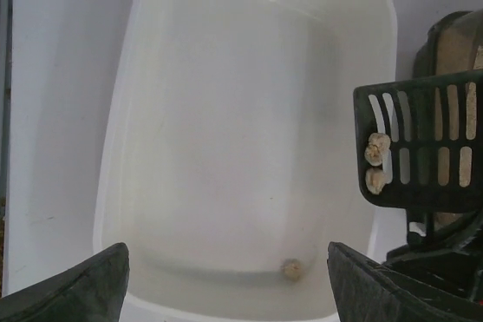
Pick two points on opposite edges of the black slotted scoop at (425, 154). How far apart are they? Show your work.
Real size ≈ 11.1 cm
Opposite edges: (421, 78), (429, 211)
Size in the image = sqrt((429 - 421)^2 + (211 - 78)^2) = 133 px
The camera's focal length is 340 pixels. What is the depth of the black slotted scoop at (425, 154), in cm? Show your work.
Distance from the camera = focal length * real size / size in the image = 340 * 11.1 / 133 = 28.4 cm
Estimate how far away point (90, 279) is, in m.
0.11
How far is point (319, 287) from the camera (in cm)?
45.8
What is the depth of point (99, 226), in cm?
34.9
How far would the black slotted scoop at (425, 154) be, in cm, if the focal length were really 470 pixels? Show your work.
Distance from the camera = focal length * real size / size in the image = 470 * 11.1 / 133 = 39.2 cm
